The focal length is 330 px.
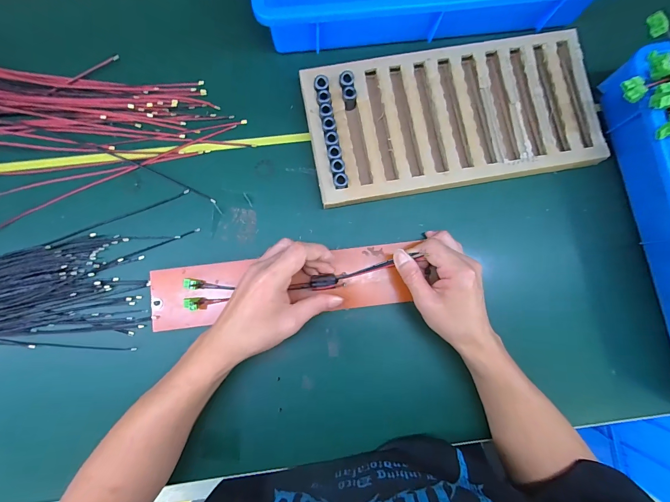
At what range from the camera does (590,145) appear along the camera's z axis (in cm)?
39.9

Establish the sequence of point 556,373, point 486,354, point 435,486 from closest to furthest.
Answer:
1. point 435,486
2. point 486,354
3. point 556,373

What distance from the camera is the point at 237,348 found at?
12.59 inches

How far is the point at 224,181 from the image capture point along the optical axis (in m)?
0.41

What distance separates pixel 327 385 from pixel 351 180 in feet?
0.81

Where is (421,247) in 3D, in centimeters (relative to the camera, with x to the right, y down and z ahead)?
(9.3, -0.4, 35.3)

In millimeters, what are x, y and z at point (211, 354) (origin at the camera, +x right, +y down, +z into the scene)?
(-120, 101, 320)

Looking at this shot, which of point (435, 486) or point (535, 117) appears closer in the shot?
point (435, 486)

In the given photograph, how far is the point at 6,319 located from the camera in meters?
0.37

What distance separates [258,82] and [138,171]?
0.625 ft

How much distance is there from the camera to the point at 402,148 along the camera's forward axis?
398mm

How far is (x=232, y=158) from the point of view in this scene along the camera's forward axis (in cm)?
41.5

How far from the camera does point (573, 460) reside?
1.051 ft

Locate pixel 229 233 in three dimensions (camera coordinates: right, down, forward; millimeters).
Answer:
(-130, -22, 406)

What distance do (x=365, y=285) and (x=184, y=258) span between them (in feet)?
0.73

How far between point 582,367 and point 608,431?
2.157 ft

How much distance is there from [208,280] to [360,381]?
0.723 feet

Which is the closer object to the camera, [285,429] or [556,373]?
[285,429]

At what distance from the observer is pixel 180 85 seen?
1.397 feet

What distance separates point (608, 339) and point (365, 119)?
404mm

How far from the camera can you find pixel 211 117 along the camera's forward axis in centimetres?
41.4

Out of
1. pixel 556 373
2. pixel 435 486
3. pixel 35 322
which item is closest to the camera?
pixel 435 486
